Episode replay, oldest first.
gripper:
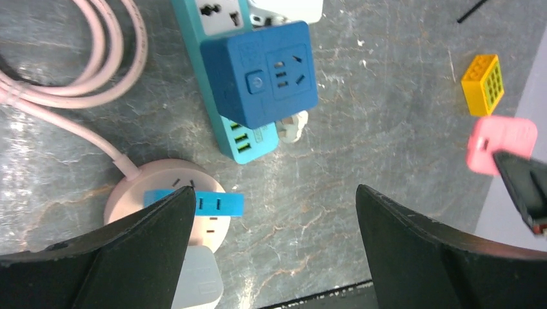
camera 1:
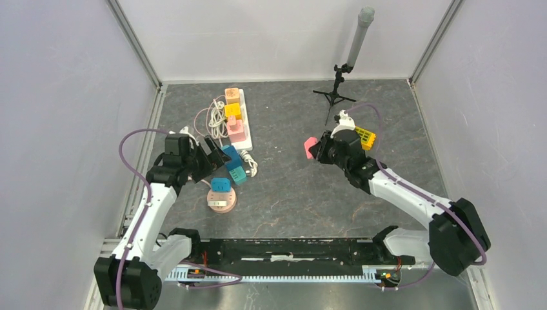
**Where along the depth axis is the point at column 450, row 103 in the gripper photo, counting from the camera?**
Estimated at 49.1cm.

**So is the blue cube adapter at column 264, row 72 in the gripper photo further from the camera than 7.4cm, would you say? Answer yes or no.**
yes

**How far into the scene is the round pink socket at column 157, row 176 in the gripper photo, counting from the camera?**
Looks like 21.6cm.

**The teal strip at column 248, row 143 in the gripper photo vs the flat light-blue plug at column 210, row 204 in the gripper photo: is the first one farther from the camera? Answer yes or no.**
yes

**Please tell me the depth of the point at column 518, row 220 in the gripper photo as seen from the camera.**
Roughly 68.4cm.

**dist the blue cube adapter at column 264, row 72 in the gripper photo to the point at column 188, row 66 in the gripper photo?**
About 9.3cm apart.

